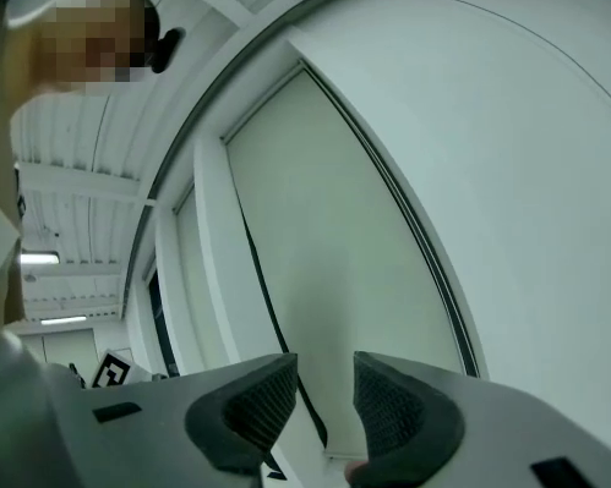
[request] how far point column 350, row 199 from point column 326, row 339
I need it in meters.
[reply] 0.598 meters.
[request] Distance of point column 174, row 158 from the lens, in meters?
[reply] 1.413 meters.
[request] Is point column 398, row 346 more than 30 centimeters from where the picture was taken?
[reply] Yes.
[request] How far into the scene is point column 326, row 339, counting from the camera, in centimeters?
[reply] 73.1 centimeters.
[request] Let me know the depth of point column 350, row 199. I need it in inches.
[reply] 28.4 inches.
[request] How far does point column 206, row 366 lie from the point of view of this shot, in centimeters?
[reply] 121.9 centimeters.
